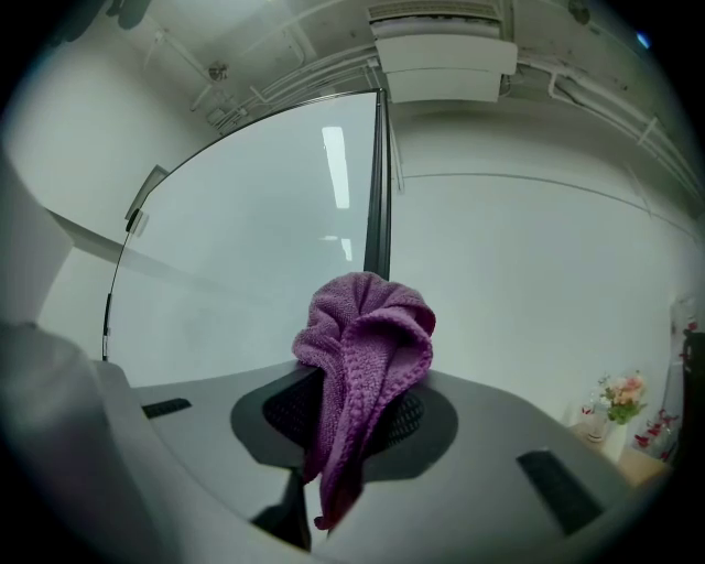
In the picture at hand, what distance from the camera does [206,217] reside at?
227 mm

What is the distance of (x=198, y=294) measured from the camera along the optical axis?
18.5 centimetres

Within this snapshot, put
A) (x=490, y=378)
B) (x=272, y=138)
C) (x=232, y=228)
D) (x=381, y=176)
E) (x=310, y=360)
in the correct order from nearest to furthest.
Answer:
(x=310, y=360), (x=381, y=176), (x=232, y=228), (x=272, y=138), (x=490, y=378)

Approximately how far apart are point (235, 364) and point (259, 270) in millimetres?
108

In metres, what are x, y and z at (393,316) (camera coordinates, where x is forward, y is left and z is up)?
(0.076, -0.021, -0.019)

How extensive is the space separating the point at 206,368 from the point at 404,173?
1.239 m

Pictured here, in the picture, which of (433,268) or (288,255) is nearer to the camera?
(288,255)

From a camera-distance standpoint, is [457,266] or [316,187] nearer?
[316,187]

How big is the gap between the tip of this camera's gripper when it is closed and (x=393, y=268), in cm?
76.9

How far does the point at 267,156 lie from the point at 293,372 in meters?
0.319

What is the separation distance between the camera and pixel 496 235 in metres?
0.676

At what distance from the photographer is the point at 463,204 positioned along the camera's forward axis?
774 millimetres

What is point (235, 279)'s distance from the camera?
175 millimetres

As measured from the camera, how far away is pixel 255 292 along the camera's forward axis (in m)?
0.164

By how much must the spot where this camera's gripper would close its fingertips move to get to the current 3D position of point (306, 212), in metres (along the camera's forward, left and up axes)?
(0.068, 0.039, 0.125)

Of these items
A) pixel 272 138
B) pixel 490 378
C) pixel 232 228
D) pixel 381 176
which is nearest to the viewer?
pixel 381 176

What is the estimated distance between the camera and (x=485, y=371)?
0.554 metres

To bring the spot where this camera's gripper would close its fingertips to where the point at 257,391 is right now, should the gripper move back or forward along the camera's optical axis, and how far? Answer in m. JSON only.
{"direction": "back", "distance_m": 0.050}

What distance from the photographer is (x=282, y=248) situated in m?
0.170

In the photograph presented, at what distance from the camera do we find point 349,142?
19.3 centimetres

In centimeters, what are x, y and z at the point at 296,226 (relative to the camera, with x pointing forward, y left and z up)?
(17.3, 5.6, 5.5)

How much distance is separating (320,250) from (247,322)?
0.108 meters

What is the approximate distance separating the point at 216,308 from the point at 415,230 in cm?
89.0

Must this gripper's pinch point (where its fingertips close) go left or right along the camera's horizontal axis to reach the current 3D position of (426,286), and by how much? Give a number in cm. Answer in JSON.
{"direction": "right", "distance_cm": 38.1}

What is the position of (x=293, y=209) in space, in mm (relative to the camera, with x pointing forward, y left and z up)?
(180, 64, 77)

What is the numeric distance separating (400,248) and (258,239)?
77.0cm

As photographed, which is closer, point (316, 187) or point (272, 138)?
point (316, 187)
